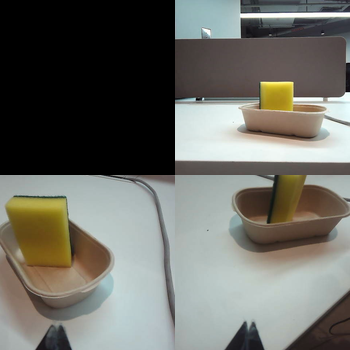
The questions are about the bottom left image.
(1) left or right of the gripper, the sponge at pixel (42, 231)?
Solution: Left.
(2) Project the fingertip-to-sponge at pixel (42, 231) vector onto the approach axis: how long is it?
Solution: 15.3 centimetres.
